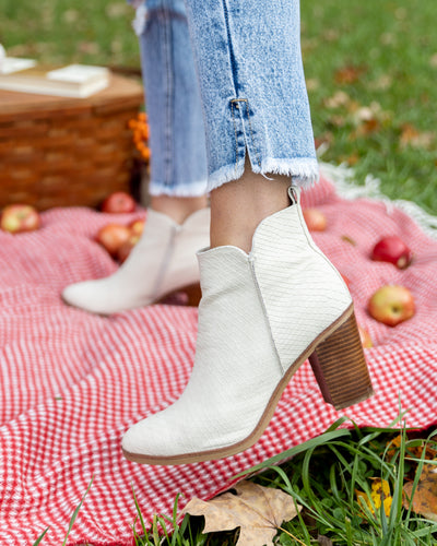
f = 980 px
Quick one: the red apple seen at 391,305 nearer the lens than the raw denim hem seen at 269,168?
no
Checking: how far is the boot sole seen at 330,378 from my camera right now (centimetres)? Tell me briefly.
94.4 cm from the camera.
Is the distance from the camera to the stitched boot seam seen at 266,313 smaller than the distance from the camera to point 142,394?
yes
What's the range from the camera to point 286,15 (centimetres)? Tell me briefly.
Estimated at 88.8 cm.
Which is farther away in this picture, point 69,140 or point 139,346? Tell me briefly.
Point 69,140, by depth.
